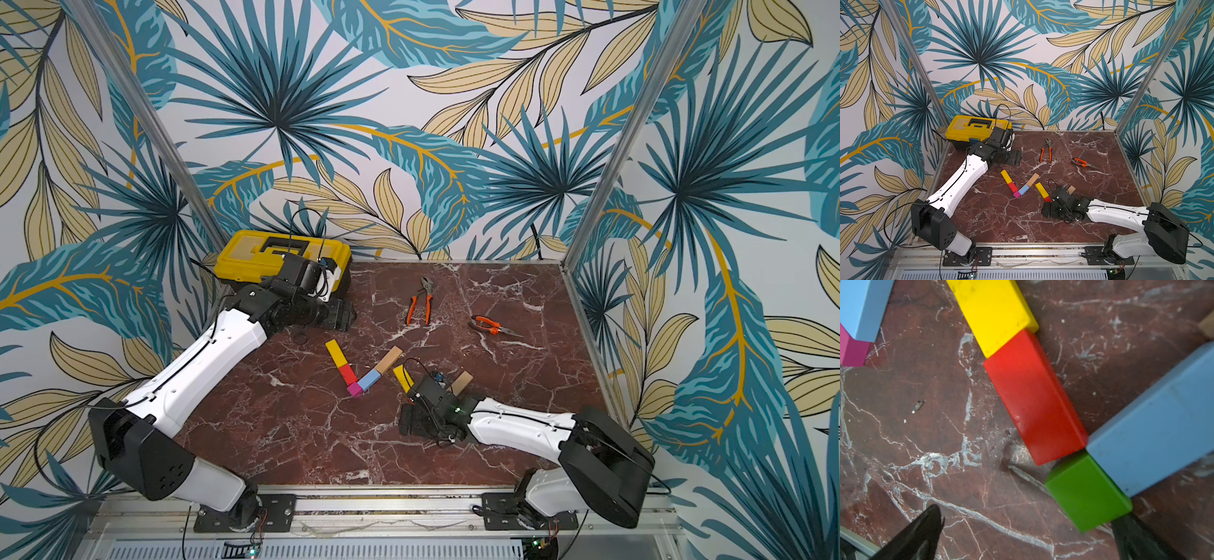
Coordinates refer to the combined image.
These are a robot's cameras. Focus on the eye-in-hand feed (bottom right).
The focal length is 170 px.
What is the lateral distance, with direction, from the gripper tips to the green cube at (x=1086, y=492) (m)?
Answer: 0.030 m right, roughly.
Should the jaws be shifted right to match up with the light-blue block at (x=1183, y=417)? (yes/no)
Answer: Yes.
